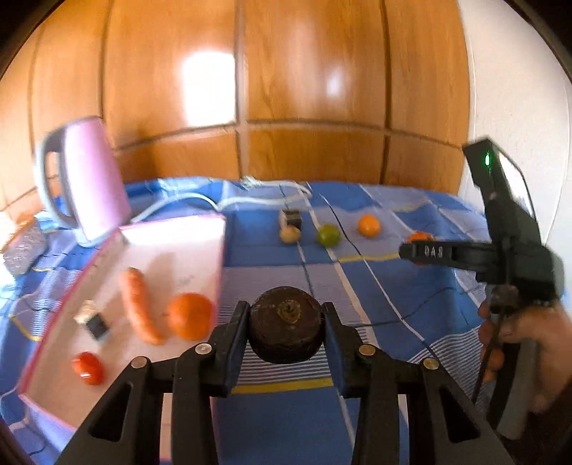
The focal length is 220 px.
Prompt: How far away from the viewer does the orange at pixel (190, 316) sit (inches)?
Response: 5.8 in.

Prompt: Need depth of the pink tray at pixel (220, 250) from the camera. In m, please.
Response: 0.230 m.

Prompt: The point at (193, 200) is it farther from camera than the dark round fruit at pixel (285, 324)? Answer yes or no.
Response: Yes.

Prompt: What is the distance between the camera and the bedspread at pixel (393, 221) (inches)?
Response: 14.4 in.

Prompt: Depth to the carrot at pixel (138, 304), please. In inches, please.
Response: 6.4 in.

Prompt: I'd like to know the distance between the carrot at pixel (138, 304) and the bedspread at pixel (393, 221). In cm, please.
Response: 40.2 cm.

